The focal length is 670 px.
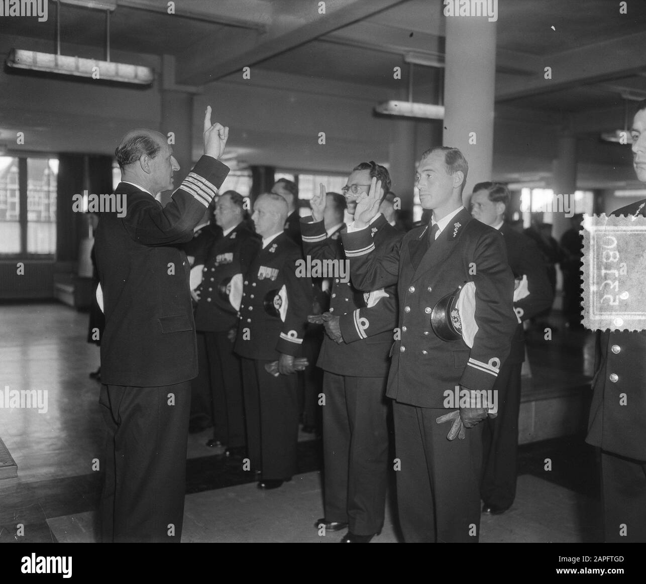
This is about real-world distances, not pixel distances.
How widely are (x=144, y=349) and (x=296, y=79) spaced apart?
24.7 ft

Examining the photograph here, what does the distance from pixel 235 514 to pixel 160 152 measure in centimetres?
174

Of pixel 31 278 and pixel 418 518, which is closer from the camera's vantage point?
pixel 418 518

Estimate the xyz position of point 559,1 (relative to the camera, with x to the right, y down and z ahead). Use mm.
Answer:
(2128, -2614, 5985)

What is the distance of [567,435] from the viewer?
4500 millimetres

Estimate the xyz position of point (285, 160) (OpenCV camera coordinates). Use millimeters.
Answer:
(-796, -2789, 14159)

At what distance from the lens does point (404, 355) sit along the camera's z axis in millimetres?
2295

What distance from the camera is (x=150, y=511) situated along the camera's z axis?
89.2 inches

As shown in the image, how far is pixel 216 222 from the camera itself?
15.0 ft

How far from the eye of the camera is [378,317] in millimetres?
2705

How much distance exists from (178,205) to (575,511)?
2.42 meters

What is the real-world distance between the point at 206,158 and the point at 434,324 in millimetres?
922

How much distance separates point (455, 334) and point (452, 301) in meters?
0.11

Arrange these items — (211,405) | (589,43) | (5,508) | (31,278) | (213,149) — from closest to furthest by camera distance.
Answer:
(213,149) < (5,508) < (211,405) < (589,43) < (31,278)

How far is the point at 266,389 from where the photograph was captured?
11.6 feet

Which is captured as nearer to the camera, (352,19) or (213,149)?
(213,149)

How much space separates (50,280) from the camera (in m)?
13.5

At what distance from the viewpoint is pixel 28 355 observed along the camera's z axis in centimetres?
731

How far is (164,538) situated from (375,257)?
124cm

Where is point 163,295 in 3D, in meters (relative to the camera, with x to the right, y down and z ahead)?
(-0.54, 0.01, 2.27)

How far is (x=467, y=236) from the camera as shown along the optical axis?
2241 millimetres

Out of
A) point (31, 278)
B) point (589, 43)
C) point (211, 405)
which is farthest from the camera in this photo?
point (31, 278)

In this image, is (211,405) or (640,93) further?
(640,93)
